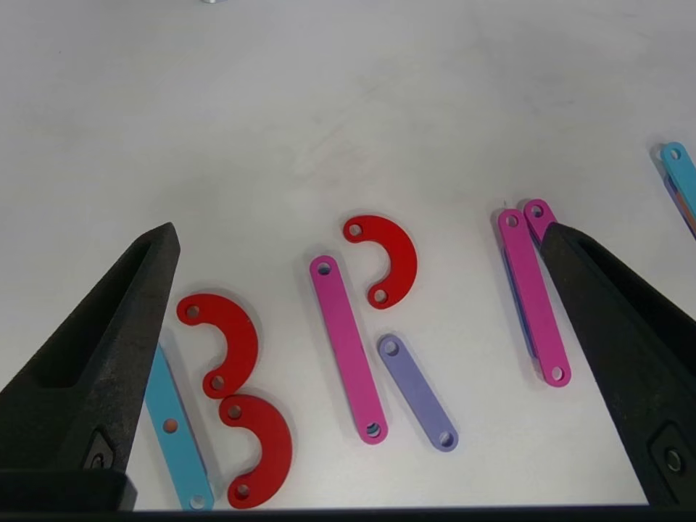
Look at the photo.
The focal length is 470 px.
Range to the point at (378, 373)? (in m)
It's roughly 0.328 m from the lens.
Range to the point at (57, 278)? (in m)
It's roughly 0.311 m from the lens.
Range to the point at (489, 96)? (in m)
It's roughly 0.373 m from the lens.
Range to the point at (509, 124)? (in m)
It's roughly 0.371 m from the lens.
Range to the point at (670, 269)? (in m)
It's roughly 0.368 m from the lens.
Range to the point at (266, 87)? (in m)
It's roughly 0.352 m from the lens.
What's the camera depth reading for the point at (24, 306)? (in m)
I'd estimate 0.305 m.
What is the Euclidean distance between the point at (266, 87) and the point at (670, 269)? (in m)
Close to 0.341 m.
